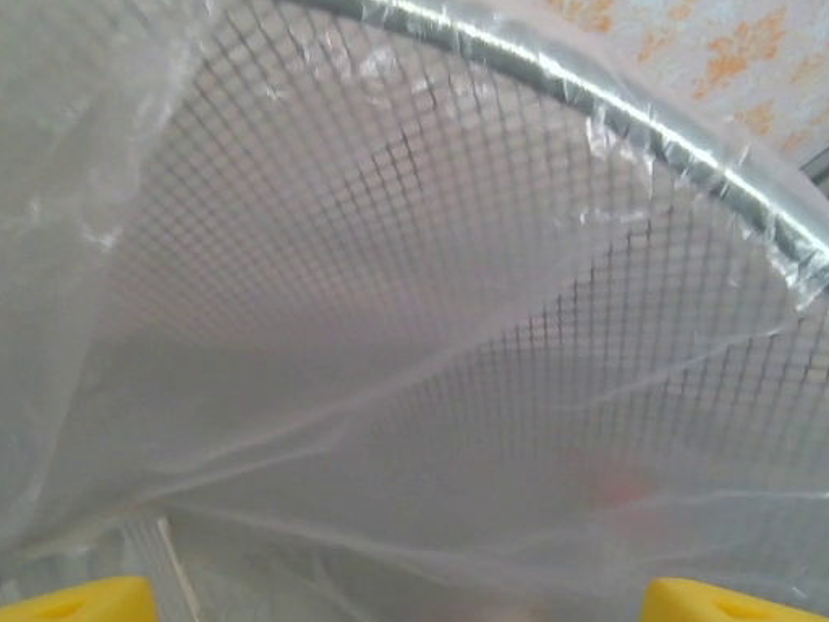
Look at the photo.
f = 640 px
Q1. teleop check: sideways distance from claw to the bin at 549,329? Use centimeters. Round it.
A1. right: 3

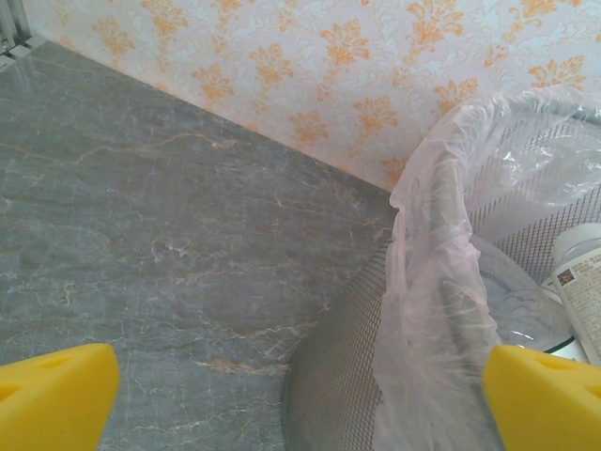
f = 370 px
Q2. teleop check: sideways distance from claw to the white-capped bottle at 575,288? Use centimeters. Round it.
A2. right: 16

